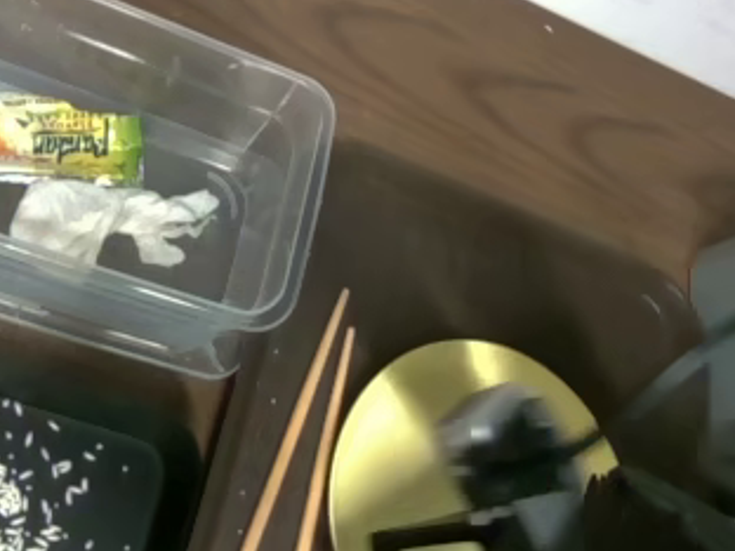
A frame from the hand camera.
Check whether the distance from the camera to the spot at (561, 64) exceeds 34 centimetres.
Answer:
Yes
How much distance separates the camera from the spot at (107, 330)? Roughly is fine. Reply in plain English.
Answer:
39 centimetres.
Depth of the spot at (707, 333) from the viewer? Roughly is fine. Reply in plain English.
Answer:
The spot at (707, 333) sits about 55 centimetres away.
